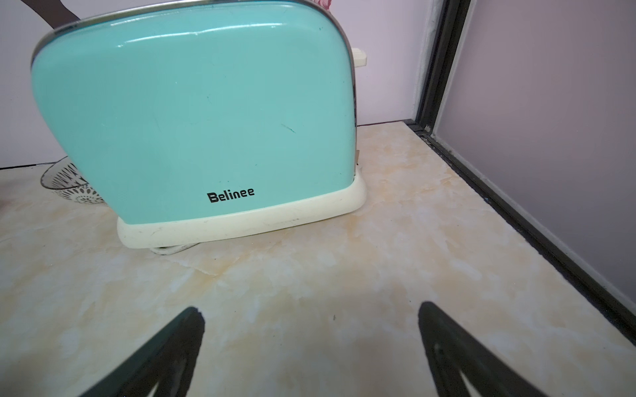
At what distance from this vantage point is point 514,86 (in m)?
0.298

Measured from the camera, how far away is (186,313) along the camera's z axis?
8.8cm

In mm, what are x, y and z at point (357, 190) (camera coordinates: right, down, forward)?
(54, -1, 251)

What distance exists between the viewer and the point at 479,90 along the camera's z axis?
0.353 m

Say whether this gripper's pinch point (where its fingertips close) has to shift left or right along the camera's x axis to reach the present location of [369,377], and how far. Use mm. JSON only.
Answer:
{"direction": "right", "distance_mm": 42}

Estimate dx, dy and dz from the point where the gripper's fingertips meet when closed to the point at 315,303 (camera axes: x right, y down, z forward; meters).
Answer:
(0.005, 0.043, 0.104)

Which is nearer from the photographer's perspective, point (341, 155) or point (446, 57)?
point (341, 155)

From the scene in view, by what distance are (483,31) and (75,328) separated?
595 mm

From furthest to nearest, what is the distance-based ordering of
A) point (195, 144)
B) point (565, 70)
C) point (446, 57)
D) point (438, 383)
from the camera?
1. point (446, 57)
2. point (565, 70)
3. point (195, 144)
4. point (438, 383)

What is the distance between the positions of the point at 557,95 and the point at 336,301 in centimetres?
32.7

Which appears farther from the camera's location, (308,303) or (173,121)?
(308,303)

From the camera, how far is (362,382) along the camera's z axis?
156mm

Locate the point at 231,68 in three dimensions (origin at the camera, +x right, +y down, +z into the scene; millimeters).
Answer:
(-57, -83, 162)

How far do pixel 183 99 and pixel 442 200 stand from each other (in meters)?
0.298

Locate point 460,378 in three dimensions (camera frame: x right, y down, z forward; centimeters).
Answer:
(5.3, 6.2, 7.8)

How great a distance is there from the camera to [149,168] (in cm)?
19.6

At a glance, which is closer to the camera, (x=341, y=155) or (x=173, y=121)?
(x=173, y=121)

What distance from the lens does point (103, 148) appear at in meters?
0.183

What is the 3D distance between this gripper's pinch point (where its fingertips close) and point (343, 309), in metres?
0.112

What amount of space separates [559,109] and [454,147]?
168 mm

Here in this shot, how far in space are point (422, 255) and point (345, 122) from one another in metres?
0.148

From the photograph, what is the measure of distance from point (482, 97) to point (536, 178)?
0.139m

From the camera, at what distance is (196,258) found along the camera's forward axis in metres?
0.242

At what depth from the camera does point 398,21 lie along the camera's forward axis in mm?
407

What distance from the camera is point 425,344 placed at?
0.092 metres

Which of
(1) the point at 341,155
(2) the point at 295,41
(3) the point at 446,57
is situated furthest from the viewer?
(3) the point at 446,57

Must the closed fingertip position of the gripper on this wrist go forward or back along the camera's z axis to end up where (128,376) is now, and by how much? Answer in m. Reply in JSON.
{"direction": "back", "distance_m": 0.034}
